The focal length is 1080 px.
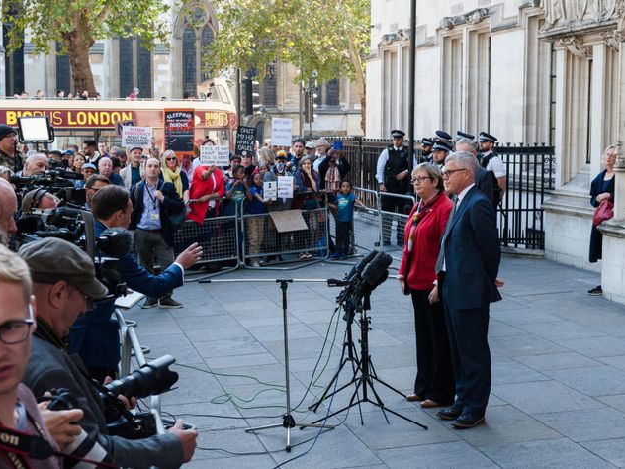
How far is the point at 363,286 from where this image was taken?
26.7 ft

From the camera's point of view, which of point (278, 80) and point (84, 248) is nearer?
point (84, 248)

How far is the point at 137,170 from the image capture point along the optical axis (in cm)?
1678

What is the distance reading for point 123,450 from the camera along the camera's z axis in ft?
11.4

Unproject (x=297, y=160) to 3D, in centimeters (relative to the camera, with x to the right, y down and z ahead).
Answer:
(-29, -137, 2008)

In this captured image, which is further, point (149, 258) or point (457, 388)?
point (149, 258)

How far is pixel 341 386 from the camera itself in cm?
892

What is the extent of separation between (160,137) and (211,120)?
1.74 m

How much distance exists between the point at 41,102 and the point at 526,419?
28.4 meters

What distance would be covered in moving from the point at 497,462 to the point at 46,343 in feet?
13.8

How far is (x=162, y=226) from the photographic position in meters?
13.5

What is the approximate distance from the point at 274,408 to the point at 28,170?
11.6 ft

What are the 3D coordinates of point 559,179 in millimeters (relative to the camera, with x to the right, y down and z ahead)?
(3749, -834, 16380)

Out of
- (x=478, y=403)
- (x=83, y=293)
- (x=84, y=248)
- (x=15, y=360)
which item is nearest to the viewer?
(x=15, y=360)

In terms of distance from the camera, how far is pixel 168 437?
3720mm

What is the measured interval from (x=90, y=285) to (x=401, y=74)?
25.3 m

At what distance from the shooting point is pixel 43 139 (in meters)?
19.4

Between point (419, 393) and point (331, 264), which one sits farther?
point (331, 264)

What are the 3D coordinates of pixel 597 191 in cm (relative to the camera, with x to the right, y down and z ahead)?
(368, -55, 1389)

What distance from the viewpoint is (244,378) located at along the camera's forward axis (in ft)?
30.9

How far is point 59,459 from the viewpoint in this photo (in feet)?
9.69

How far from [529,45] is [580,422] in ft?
45.9

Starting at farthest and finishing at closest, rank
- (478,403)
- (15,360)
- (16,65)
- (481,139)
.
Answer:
(16,65) → (481,139) → (478,403) → (15,360)
